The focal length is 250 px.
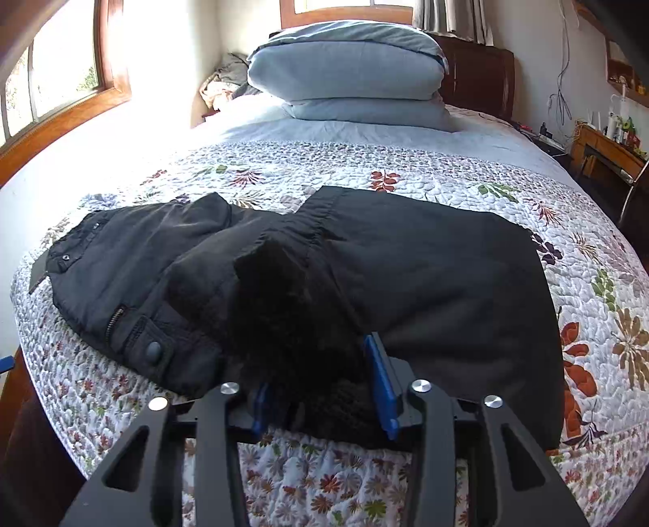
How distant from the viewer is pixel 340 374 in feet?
0.38

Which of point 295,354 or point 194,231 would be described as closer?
point 295,354

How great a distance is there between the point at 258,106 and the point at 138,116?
2.906 ft

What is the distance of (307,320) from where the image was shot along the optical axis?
0.11m

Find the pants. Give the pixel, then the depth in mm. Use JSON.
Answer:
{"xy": [426, 276], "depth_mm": 143}

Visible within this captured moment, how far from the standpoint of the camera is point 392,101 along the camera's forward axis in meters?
0.66

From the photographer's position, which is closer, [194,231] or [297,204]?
[194,231]

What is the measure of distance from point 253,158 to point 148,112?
4.346ft

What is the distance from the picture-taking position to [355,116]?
72.9 centimetres

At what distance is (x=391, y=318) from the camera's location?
13.4 centimetres

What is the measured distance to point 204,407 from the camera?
0.06 metres

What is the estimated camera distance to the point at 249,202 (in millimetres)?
383

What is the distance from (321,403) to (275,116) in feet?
3.50

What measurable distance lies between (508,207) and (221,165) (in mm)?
590

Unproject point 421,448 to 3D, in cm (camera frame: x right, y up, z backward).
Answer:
(2.4, -4.3, -4.8)

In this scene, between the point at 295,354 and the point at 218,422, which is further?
the point at 295,354

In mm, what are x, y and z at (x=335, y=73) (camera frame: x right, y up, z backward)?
(37, 662, -613)

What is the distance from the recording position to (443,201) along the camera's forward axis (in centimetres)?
34.0
